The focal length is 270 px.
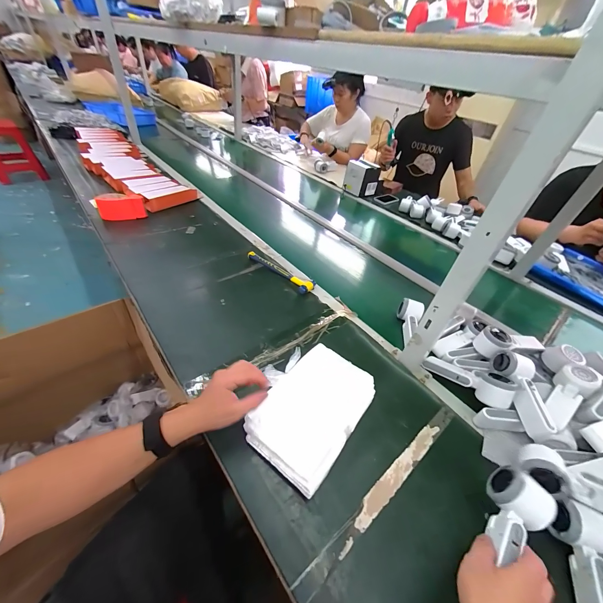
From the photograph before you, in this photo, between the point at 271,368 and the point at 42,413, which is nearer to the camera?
the point at 271,368

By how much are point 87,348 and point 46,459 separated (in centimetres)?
60.1

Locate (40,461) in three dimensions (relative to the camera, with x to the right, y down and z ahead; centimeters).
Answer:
(-32.1, 19.7, 32.8)

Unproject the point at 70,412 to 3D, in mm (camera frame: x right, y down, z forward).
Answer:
(-785, 377, 910)

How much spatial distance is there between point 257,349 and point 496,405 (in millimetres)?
489

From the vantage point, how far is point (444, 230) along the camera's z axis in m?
1.133

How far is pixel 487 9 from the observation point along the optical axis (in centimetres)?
41.4

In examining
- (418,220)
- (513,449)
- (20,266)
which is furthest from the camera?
(20,266)

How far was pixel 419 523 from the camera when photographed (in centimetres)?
38.4

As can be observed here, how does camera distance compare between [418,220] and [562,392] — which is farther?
[418,220]

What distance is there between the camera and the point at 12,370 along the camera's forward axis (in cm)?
70.9

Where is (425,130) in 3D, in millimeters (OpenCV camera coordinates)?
(693, -954, 1488)

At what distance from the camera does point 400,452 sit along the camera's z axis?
468 millimetres

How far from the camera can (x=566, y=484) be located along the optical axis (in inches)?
15.51

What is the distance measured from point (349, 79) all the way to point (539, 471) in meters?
1.877

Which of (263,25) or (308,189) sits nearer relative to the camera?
(263,25)

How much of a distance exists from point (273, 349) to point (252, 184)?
1215 millimetres

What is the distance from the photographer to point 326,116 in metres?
1.849

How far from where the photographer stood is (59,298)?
5.301 feet

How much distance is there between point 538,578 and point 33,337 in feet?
3.539

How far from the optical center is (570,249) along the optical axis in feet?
3.604

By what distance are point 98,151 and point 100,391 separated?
121.0cm

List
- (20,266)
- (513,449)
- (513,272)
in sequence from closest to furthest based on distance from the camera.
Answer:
1. (513,449)
2. (513,272)
3. (20,266)
